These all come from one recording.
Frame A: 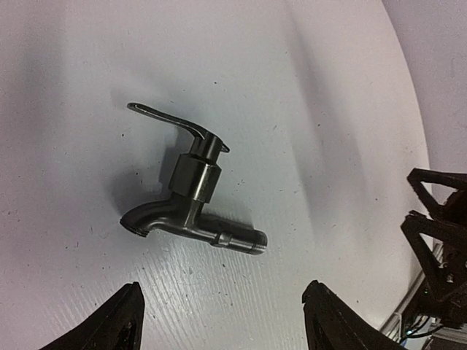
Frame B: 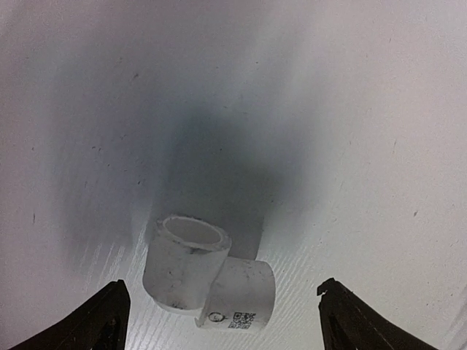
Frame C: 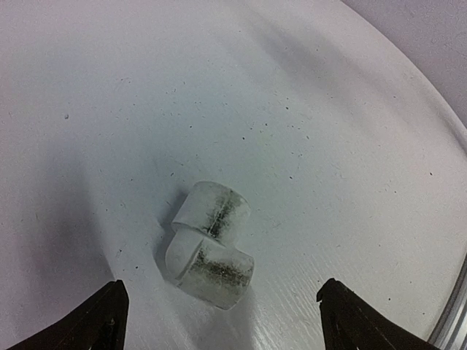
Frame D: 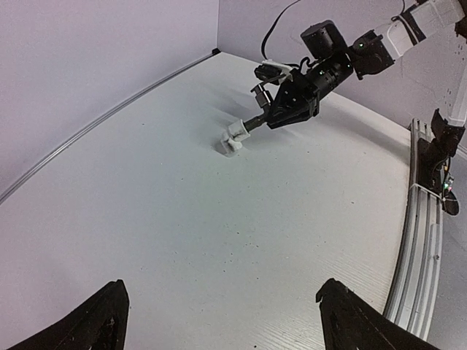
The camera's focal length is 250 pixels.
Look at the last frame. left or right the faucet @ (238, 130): Right
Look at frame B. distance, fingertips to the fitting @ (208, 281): 1.2 centimetres
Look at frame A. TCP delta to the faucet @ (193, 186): Left: 2.1 centimetres; up: 1.4 centimetres; forward: 7.0 centimetres
